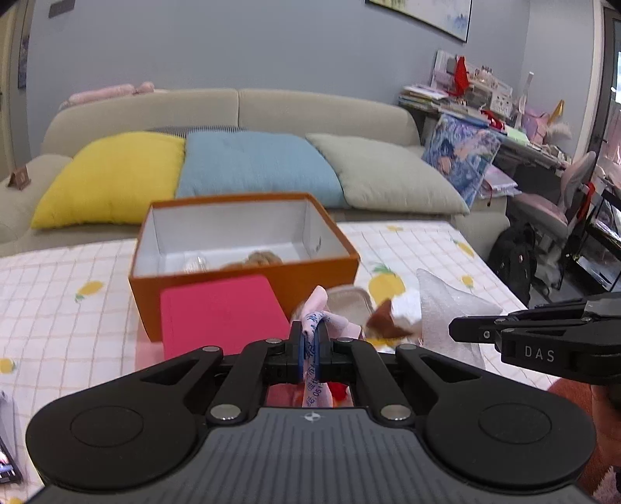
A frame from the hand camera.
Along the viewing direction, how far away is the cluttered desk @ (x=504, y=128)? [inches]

43.6 inches from the camera.

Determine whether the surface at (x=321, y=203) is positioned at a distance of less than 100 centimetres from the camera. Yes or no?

Yes.

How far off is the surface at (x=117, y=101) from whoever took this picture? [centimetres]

Close to 92.0 centimetres.

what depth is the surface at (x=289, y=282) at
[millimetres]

It's 350 millimetres away.

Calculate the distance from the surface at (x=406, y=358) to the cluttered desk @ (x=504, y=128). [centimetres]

Around 154.7 centimetres, point to point.

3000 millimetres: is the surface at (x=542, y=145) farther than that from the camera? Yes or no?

No.

